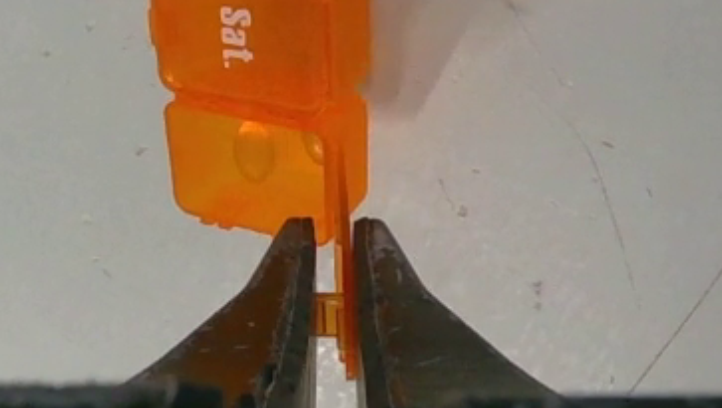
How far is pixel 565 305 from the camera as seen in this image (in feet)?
0.658

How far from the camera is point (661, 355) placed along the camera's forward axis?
0.651 ft

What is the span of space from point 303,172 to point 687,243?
8.3 cm

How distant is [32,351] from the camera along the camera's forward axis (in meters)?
0.282

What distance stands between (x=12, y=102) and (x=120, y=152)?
0.035m

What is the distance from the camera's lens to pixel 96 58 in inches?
8.44

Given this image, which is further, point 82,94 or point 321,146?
point 82,94

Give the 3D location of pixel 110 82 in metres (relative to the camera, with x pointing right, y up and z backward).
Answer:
(-0.065, 0.031, -0.217)

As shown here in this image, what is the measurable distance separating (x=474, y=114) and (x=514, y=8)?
25mm

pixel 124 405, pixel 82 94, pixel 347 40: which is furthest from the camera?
pixel 82 94

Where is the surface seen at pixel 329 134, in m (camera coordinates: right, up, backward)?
(-0.006, 0.013, -0.161)

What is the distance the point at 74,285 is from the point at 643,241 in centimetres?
16.5

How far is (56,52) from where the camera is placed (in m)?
0.219

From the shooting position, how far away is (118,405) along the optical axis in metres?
0.035

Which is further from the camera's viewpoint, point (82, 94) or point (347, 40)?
point (82, 94)

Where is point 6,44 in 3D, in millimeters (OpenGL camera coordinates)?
(-95, 43, -223)

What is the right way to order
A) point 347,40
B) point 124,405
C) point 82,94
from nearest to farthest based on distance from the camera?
point 124,405, point 347,40, point 82,94

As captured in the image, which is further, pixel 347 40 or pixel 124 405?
pixel 347 40

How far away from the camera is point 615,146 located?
0.178m

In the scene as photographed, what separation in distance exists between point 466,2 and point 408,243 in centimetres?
6.2

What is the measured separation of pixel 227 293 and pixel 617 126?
0.381ft

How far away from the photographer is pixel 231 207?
17.9cm

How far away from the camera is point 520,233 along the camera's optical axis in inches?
7.71
